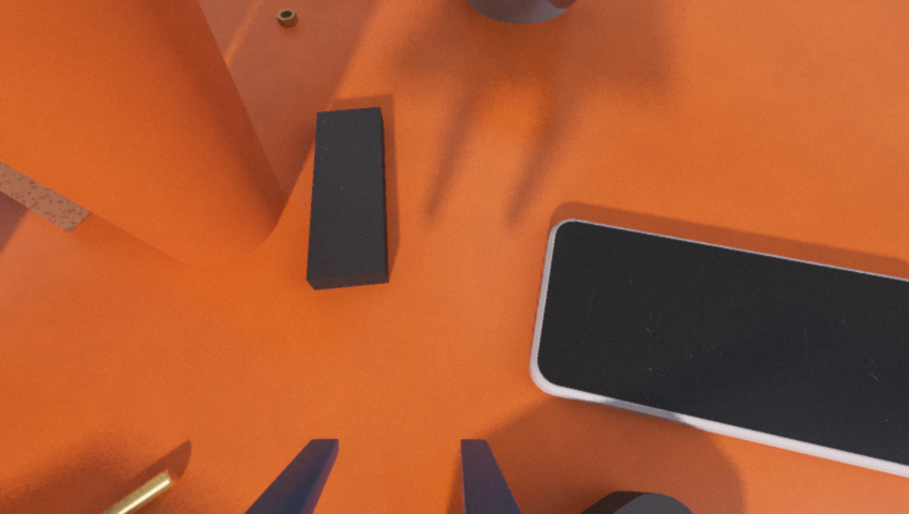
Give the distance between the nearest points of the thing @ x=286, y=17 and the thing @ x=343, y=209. 8.3 cm
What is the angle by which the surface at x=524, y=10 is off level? 90°
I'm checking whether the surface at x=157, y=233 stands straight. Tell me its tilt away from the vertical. 6°
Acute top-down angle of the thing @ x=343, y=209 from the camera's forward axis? 3°
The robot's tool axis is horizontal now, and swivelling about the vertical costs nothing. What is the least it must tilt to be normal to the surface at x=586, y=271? 90°
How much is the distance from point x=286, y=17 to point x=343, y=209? 14.9 cm
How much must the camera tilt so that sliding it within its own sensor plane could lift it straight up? 63°
